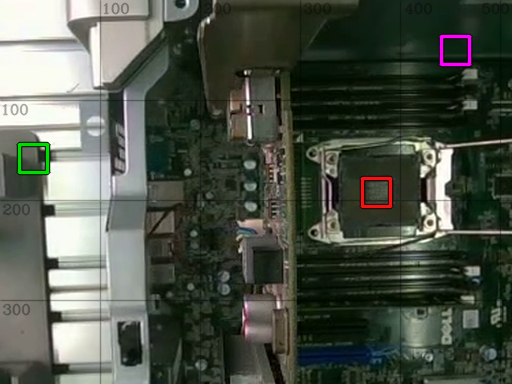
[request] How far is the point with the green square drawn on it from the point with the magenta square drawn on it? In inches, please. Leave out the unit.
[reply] 11.8
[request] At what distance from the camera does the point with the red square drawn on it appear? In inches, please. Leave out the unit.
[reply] 15.2
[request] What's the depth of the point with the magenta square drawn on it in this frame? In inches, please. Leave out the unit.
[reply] 14.6
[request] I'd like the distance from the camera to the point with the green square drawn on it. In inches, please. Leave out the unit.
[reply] 15.1
